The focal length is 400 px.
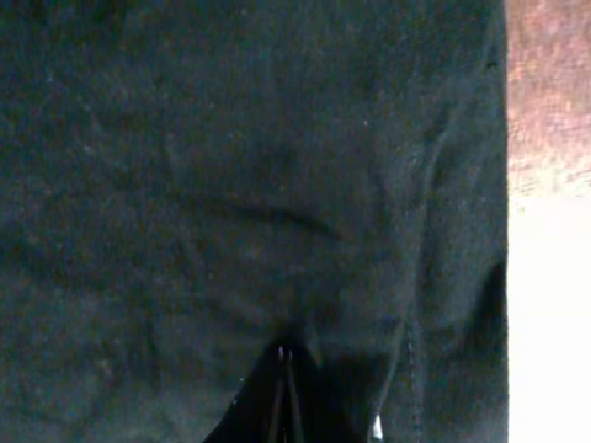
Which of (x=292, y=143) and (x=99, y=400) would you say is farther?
(x=99, y=400)

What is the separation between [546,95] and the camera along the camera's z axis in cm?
8.2

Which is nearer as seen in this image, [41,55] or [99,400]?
[41,55]

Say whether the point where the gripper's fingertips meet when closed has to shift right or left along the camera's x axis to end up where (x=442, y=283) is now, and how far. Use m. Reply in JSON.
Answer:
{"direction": "right", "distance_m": 0.037}

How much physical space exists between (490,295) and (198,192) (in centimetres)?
7.2

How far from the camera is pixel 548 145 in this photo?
0.084 m

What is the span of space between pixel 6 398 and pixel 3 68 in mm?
94

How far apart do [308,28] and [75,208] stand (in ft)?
0.236

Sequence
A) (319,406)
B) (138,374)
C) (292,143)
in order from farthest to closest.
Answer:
(138,374)
(292,143)
(319,406)

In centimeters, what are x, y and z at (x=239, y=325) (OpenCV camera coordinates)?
(-1.4, 2.6, 10.1)

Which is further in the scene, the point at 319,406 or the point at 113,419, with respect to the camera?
the point at 113,419

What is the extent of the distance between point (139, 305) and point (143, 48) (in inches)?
2.51

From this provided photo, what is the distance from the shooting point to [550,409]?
9.9 cm

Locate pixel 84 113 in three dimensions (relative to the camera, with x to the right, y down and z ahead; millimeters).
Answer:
(-50, -26, 93)

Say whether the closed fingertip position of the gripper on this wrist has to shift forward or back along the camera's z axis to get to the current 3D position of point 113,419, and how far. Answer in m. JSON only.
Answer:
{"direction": "forward", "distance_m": 0.019}

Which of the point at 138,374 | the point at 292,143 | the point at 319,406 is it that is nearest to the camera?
the point at 319,406

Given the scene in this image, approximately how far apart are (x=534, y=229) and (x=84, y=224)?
10.8 centimetres

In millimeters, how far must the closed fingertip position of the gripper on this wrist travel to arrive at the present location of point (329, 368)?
12

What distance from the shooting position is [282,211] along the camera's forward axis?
93mm

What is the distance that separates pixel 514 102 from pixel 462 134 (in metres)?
0.012

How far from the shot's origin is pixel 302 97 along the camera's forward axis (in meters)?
0.086

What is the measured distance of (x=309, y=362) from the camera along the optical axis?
8.3 centimetres

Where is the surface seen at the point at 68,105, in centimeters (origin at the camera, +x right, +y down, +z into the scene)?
(-5.4, -2.8, 9.3)

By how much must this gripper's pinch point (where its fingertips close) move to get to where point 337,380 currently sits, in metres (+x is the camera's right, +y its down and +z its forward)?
(0.013, 0.005, 0.005)

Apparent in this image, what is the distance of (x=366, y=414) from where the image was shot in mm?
101

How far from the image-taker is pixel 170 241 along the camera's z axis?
3.93 inches

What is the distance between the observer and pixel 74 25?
0.088m
